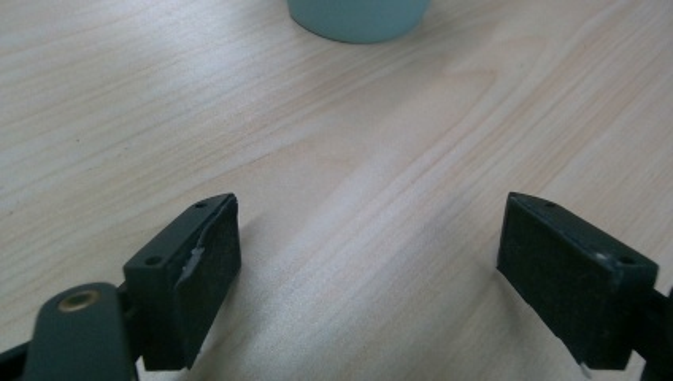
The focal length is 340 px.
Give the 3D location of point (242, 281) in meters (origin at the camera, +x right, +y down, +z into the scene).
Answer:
(-0.027, 0.027, 0.099)

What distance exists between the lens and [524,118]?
5.42 inches

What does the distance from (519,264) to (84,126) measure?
0.14m

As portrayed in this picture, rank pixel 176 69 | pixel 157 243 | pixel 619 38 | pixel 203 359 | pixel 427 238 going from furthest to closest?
pixel 619 38 > pixel 176 69 > pixel 427 238 > pixel 203 359 > pixel 157 243

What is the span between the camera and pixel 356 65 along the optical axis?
0.15m

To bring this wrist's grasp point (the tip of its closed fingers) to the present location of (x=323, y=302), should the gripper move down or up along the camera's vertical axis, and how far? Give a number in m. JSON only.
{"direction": "down", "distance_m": 0.025}

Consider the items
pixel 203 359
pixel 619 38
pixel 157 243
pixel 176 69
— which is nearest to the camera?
pixel 157 243

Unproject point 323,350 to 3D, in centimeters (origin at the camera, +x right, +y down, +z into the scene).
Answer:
(-0.3, 4.3, 9.2)

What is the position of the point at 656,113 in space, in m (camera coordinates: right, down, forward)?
(0.136, -0.032, 0.144)

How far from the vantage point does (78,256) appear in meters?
0.10

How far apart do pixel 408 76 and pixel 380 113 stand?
2.5 cm

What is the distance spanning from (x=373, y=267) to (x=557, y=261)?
48 millimetres

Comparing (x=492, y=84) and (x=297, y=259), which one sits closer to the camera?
(x=297, y=259)

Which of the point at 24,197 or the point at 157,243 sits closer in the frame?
the point at 157,243

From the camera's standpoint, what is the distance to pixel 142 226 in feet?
0.35

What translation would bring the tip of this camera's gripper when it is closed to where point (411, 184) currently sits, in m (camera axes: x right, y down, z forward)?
(0.016, -0.008, 0.006)

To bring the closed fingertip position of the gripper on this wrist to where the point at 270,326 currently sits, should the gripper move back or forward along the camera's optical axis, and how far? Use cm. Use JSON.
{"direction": "back", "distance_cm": 1.8}

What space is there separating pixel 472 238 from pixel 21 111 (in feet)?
0.54

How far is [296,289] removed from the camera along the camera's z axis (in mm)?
99

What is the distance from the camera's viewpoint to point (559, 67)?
0.507 ft

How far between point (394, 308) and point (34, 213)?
113mm

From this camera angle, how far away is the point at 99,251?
10.1cm

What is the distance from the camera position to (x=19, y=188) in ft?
0.36

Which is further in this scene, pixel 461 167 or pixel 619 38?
pixel 619 38

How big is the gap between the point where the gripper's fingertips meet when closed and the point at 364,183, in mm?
10

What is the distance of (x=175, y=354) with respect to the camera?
0.06 meters

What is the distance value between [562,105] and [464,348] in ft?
0.36
